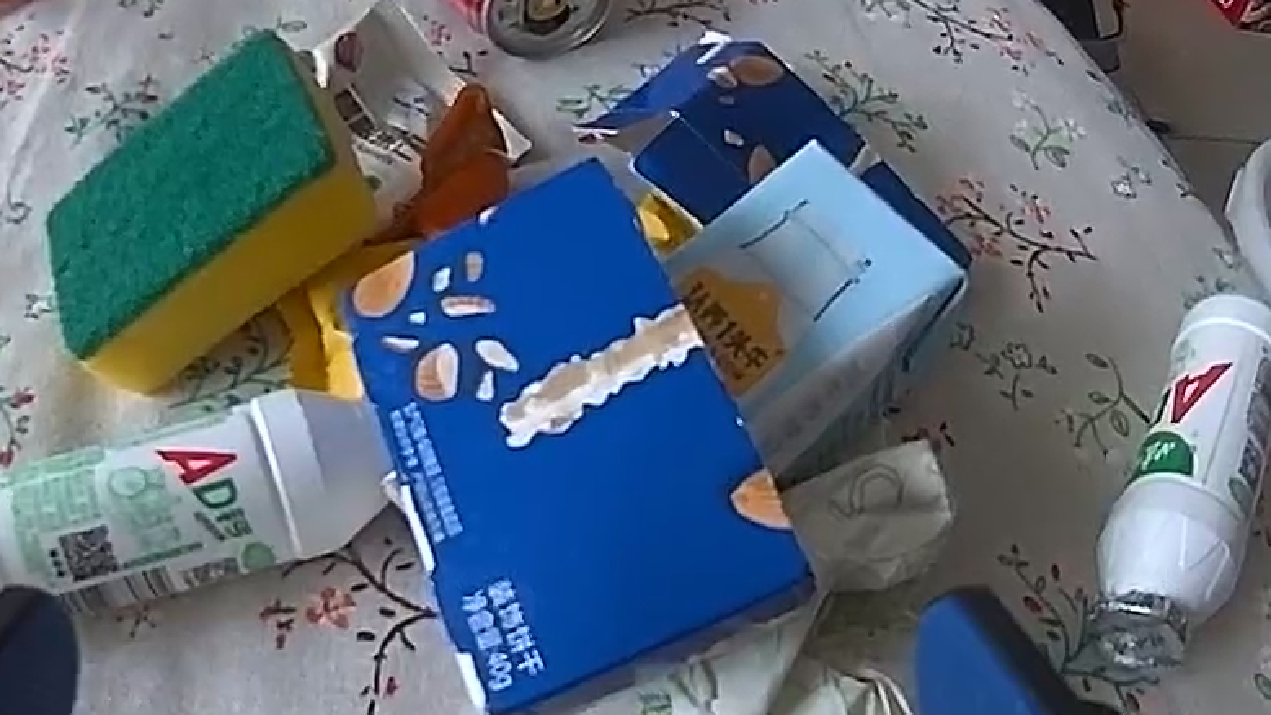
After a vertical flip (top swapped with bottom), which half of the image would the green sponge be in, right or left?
left
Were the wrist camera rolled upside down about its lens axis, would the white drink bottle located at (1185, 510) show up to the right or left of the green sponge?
left
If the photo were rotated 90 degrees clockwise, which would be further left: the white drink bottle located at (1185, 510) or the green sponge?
the white drink bottle
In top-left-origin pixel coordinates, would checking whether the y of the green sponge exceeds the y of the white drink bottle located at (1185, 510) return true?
no
